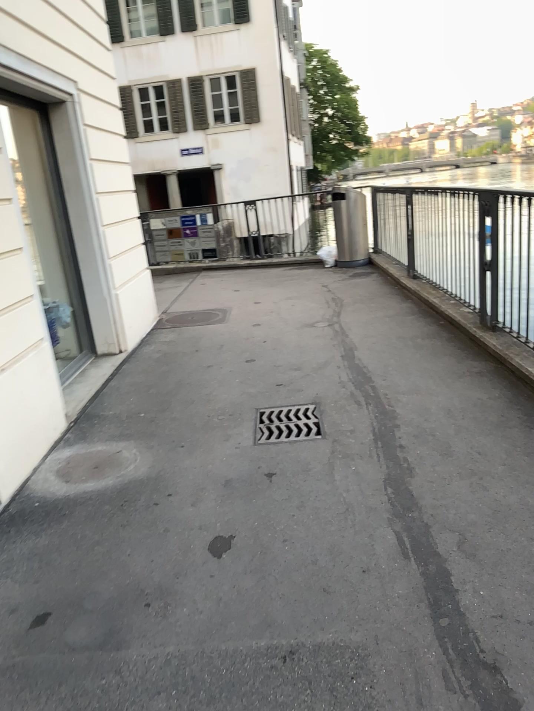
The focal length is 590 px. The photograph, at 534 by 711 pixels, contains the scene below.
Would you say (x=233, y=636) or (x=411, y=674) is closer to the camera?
(x=411, y=674)

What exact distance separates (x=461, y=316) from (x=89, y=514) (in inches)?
138

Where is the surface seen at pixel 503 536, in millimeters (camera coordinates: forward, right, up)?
(2211, 877, -681)

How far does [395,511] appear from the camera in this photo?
246 cm

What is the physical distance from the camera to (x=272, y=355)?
4.85 m

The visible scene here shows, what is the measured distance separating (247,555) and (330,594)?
1.30 ft

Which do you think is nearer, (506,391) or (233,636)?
(233,636)

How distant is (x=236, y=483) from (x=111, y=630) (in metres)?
1.01

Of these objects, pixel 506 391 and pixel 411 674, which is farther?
pixel 506 391

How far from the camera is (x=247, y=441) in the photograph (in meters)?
3.31

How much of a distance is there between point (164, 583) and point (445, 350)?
9.84 feet

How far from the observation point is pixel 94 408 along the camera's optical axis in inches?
157

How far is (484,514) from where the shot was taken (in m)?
2.37

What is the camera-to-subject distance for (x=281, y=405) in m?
3.79

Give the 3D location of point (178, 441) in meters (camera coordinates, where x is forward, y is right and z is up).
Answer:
(3.39, -0.51, -0.50)

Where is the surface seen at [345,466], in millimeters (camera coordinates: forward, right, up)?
(2900, 375, -554)

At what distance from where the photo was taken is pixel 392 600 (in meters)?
1.95

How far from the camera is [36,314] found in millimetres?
3436

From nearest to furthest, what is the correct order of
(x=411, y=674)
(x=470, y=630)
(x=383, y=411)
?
(x=411, y=674) → (x=470, y=630) → (x=383, y=411)

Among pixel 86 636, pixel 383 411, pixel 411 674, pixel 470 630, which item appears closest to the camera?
pixel 411 674

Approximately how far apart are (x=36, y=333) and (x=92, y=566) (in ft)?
5.29

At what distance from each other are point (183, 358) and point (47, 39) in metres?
2.57

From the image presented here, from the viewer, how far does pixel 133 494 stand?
2820 mm
